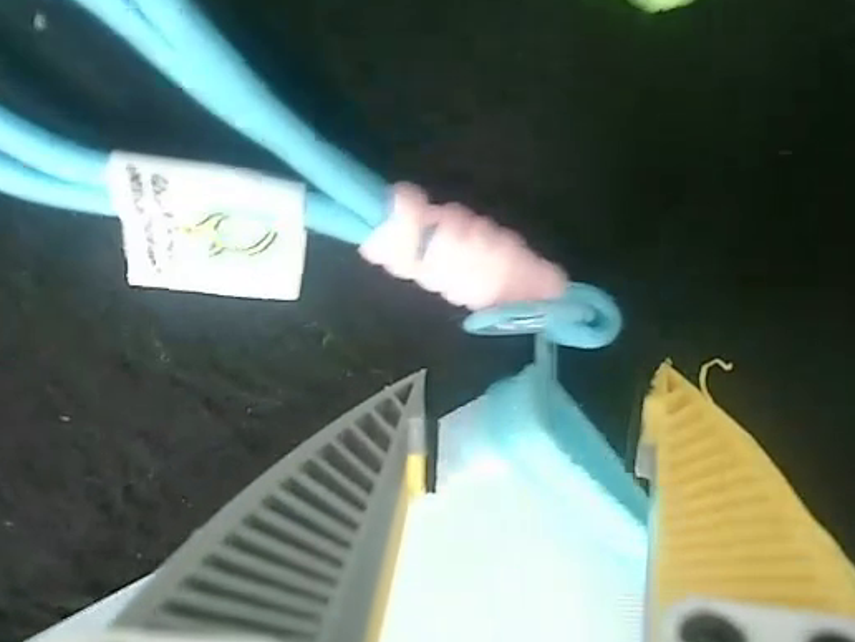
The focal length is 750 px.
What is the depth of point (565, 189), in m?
0.15
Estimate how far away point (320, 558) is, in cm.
9.1
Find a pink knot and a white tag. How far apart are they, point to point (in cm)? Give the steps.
Pink knot: at (453, 259), depth ≈ 14.7 cm
White tag: at (202, 228), depth ≈ 14.1 cm
Difference across the image ≈ 4.7 cm
Depth difference = 14.7 - 14.1 = 0.6 cm
Distance = sqrt(difference across the image^2 + depth difference^2) = sqrt(4.7^2 + 0.6^2) = 4.7 cm
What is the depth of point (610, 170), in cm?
14.4
